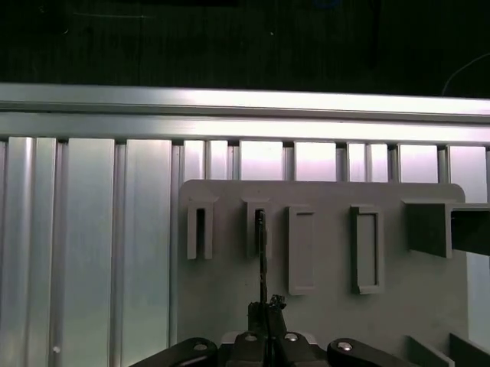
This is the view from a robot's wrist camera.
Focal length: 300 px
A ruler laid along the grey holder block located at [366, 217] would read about 6 centimetres.
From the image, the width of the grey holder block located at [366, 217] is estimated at 2 centimetres.
